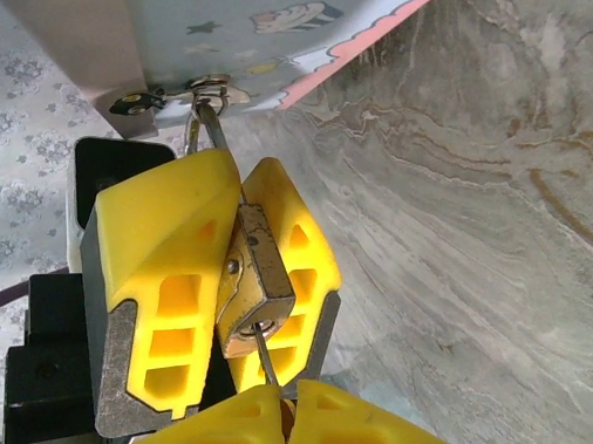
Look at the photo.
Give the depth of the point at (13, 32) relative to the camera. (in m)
0.632 metres.
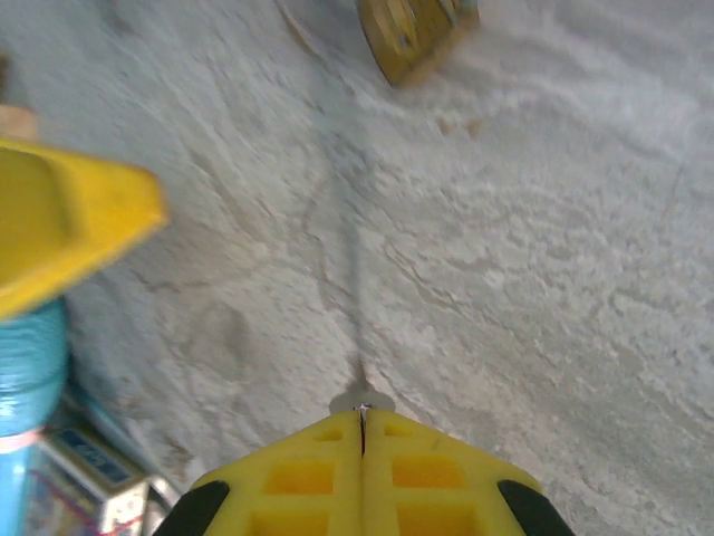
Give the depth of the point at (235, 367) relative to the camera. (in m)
0.159 metres.
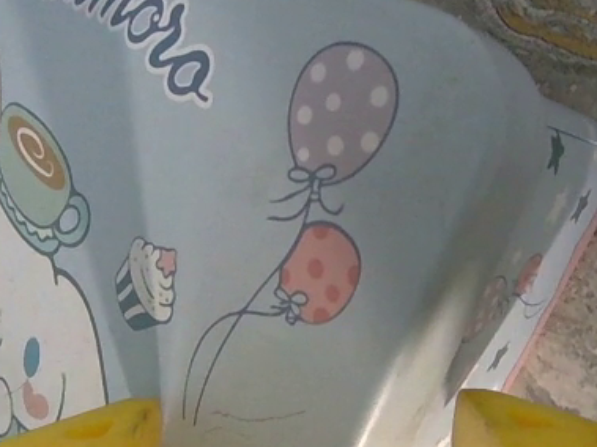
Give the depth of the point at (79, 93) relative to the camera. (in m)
0.108 metres.
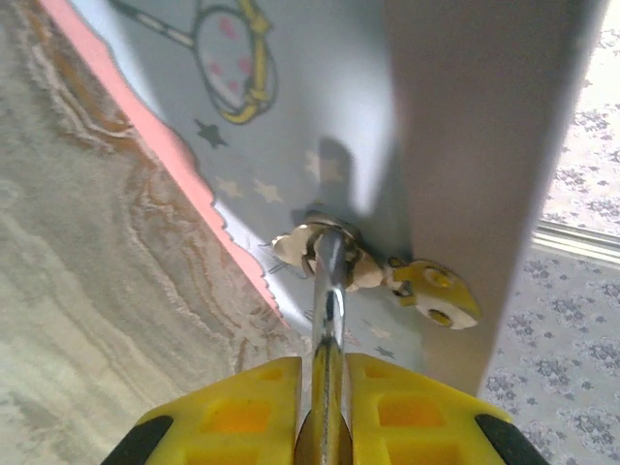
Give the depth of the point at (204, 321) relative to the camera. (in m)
0.113 metres.
